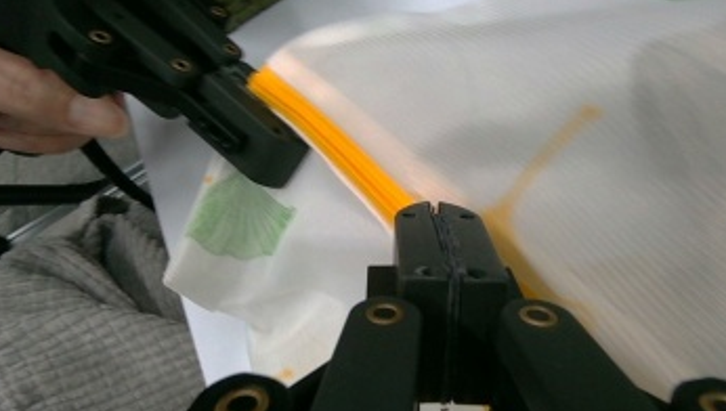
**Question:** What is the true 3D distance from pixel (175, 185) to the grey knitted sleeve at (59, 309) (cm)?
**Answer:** ~7.8 centimeters

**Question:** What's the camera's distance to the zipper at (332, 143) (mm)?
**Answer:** Its depth is about 170 millimeters.

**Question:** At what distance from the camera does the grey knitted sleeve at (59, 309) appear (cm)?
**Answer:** Depth: 22.2 centimeters.

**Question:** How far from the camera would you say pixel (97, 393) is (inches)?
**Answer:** Roughly 8.3 inches.

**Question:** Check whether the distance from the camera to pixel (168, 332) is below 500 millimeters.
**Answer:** yes

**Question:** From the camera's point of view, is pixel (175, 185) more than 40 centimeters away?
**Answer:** no

